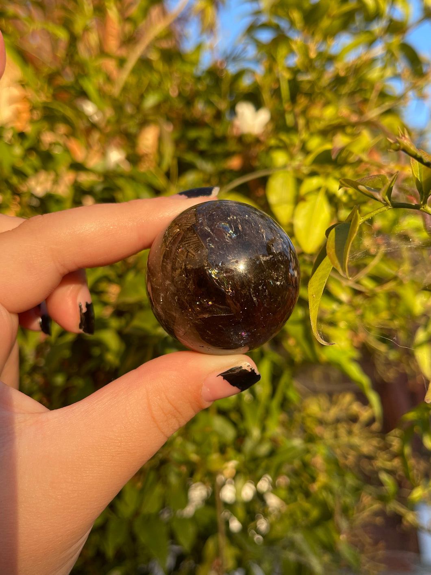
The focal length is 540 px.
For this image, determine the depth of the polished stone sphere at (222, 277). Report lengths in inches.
Around 6.2in.
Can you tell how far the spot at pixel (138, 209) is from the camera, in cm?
It's about 21.2cm away.
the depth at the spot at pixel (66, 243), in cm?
20.5cm, roughly.
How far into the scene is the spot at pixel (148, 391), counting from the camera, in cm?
17.1cm.
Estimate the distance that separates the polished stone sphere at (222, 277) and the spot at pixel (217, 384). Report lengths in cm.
That's roughly 3.8cm.
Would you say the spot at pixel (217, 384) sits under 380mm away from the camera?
yes
